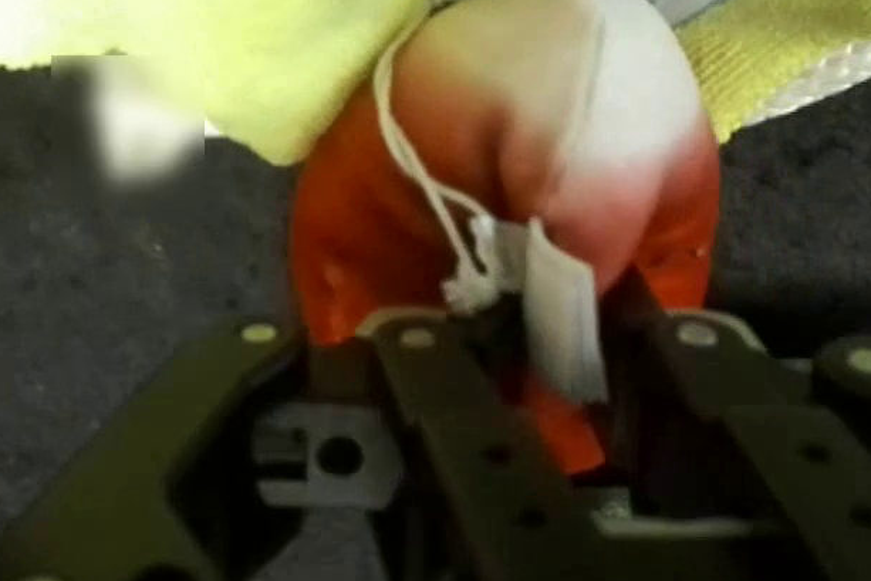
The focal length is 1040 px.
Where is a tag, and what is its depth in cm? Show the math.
Position in the image: (560, 280)
Opposite edges: (551, 243), (571, 399)
Span in pixels = sqrt((571 - 551)**2 + (399 - 243)**2) = 157 px
Physical span ~ 2.0 cm
Depth = focal length * physical span / span in pixels = 1040 * 2.0 / 157 = 13.2 cm
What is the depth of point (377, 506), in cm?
12.1
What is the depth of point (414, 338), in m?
0.124
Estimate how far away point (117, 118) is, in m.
0.220
